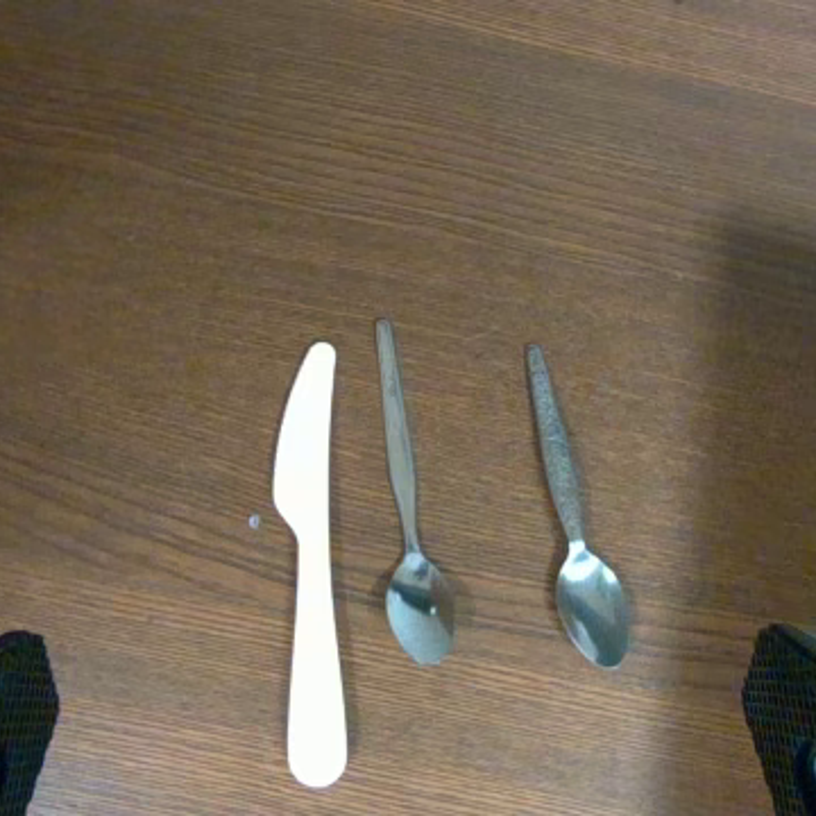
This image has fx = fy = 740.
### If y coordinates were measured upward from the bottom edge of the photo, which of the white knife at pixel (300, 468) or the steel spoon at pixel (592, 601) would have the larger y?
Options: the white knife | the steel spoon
the white knife

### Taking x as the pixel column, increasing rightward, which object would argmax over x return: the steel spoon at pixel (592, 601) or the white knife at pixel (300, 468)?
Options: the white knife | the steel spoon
the steel spoon

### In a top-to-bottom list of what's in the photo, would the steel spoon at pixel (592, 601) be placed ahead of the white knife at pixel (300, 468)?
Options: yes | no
no

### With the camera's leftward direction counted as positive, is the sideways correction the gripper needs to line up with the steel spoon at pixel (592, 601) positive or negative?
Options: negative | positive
negative

